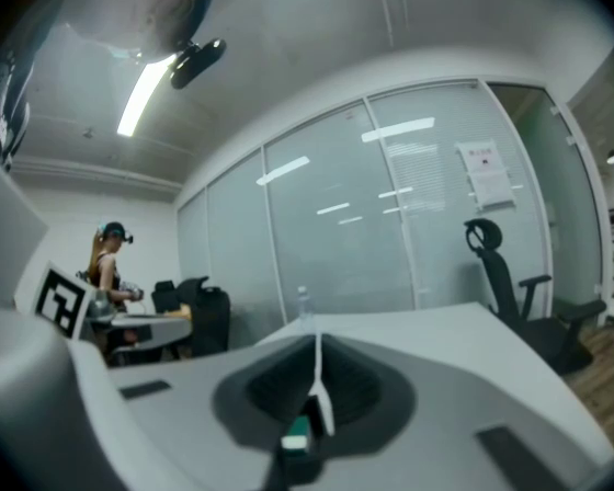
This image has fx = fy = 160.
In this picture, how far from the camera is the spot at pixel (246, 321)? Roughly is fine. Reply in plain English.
Along the camera's viewing axis, the spot at pixel (246, 321) is 166 cm out.
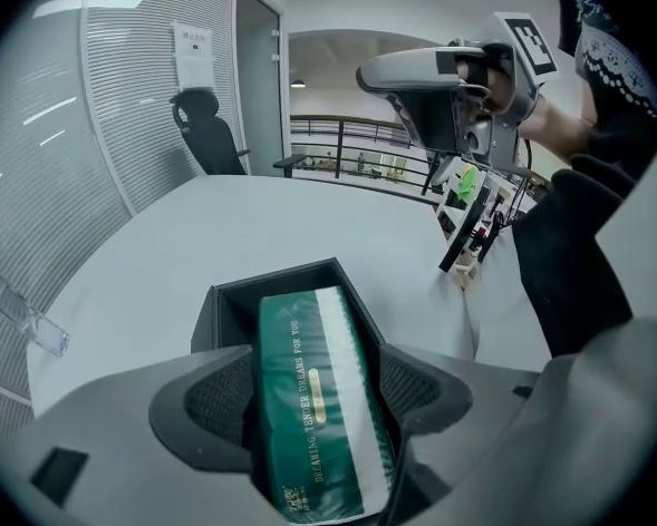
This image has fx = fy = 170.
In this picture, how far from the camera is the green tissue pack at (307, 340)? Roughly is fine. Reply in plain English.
Along the camera's viewing axis, the green tissue pack at (307, 340) is 11 cm out.
